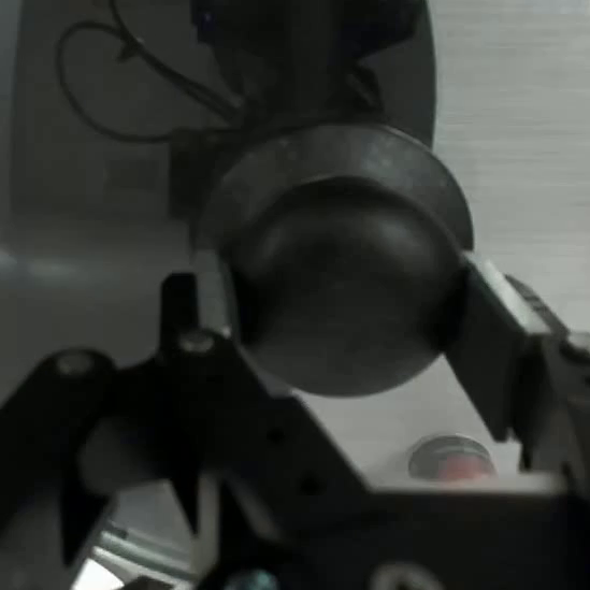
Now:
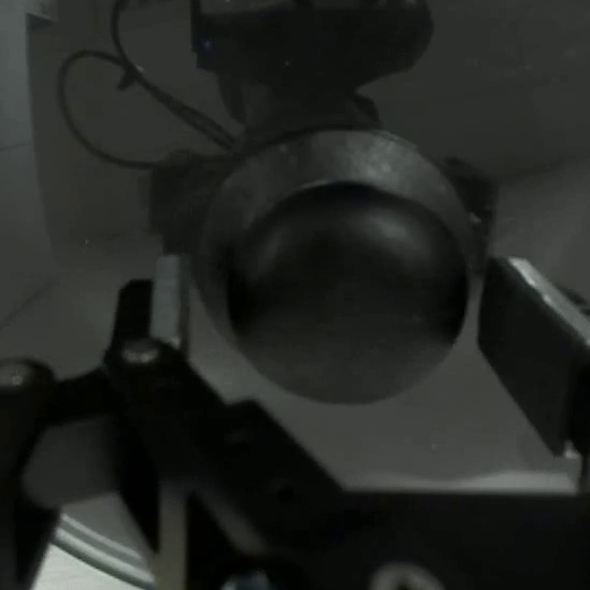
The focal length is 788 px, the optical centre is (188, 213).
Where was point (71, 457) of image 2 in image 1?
on the gripper
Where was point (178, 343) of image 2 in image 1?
on the gripper
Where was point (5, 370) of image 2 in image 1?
on the gripper
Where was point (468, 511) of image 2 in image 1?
on the gripper
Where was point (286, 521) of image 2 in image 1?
on the gripper
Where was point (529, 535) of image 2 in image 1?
on the gripper
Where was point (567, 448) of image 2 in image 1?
on the gripper
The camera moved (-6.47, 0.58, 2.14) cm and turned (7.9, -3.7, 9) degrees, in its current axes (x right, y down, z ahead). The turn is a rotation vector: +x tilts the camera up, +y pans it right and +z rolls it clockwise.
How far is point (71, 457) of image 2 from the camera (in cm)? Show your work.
In image 1: it moves with the camera, so can't triangulate
Estimated depth ~ 11.3 cm
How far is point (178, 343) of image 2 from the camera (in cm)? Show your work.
In image 1: it moves with the camera, so can't triangulate
Estimated depth ~ 12.9 cm
